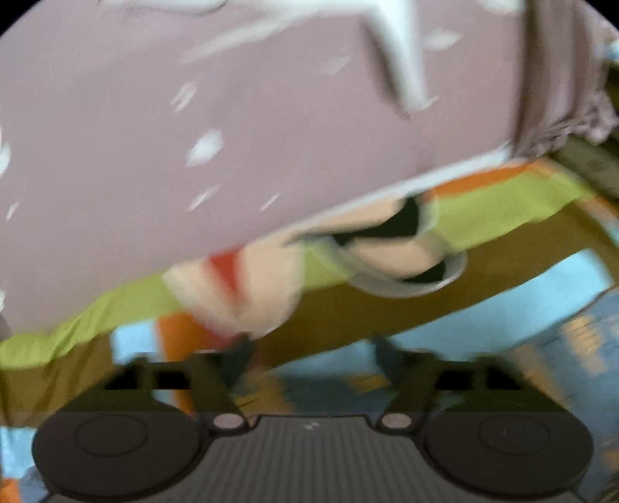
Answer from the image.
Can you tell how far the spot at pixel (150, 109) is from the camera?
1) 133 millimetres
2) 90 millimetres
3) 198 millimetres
3) 198 millimetres
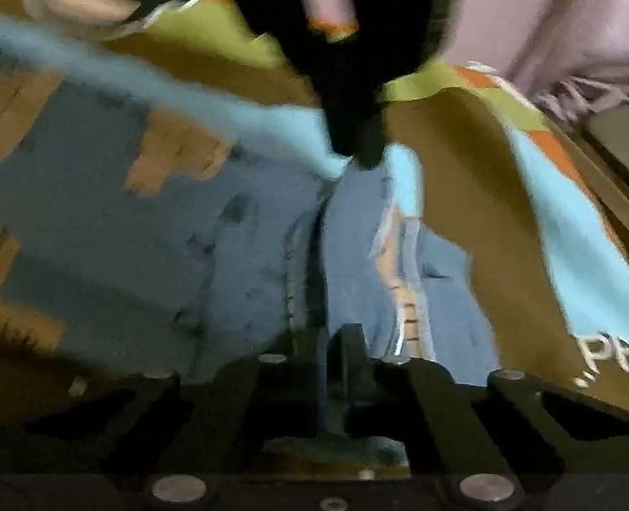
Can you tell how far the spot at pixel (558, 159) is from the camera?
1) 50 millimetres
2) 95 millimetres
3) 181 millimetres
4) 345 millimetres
4) 345 millimetres
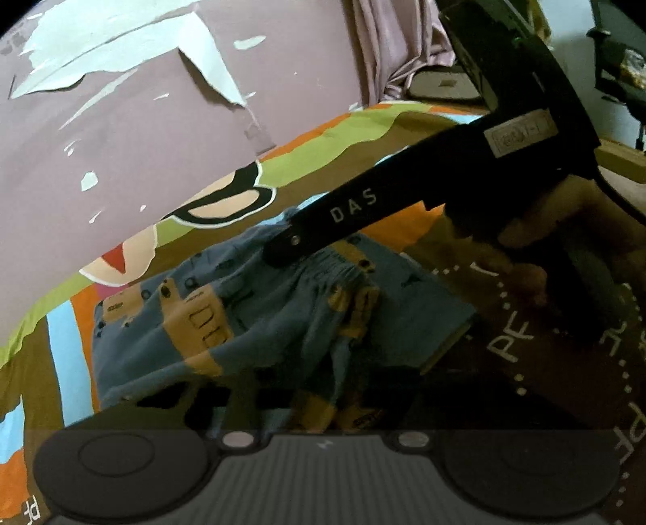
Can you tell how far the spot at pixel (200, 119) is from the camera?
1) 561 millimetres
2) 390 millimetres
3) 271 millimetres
2) 390 millimetres
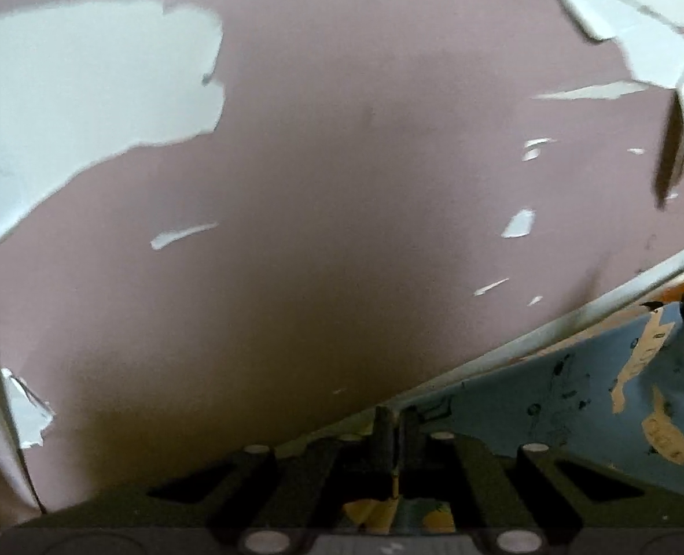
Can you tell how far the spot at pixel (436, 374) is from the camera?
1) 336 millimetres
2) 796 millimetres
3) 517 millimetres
1) 336 millimetres
